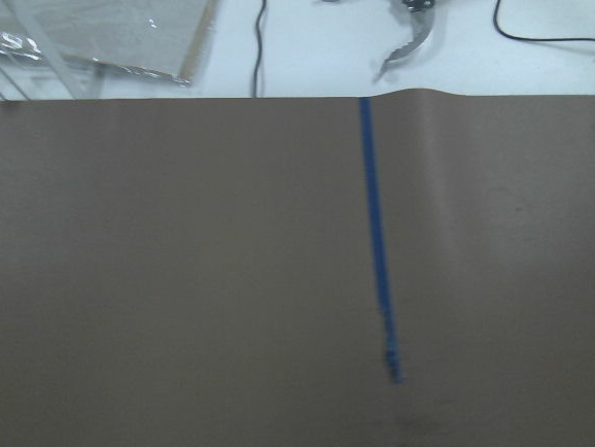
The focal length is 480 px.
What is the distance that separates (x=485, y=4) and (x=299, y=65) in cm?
23.2

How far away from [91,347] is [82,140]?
0.599 feet

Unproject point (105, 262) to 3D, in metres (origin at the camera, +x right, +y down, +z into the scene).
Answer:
(-0.151, 0.030, 0.376)

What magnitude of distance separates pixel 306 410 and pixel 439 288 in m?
0.135

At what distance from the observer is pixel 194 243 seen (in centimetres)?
38.3

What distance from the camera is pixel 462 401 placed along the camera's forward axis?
1.100ft

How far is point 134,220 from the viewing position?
0.390 metres

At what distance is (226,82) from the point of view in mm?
541

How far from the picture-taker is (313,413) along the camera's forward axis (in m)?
0.332

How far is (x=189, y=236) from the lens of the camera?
38.5 centimetres

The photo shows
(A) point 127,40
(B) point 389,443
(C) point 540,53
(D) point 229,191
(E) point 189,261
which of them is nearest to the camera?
(B) point 389,443

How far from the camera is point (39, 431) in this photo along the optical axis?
33.5 centimetres

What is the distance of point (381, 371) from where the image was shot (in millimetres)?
342

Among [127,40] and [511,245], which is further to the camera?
[127,40]

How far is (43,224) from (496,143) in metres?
0.388

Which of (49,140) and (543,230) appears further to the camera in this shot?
(49,140)

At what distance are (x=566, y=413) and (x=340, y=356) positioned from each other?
0.536 ft

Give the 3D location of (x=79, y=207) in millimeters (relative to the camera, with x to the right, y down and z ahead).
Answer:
(-180, -13, 394)

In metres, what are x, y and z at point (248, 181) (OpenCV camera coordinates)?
(-0.041, -0.035, 0.404)

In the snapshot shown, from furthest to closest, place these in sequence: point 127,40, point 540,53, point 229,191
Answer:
point 127,40 → point 540,53 → point 229,191

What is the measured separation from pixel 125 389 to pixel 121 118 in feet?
0.773

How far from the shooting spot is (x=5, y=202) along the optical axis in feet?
1.301
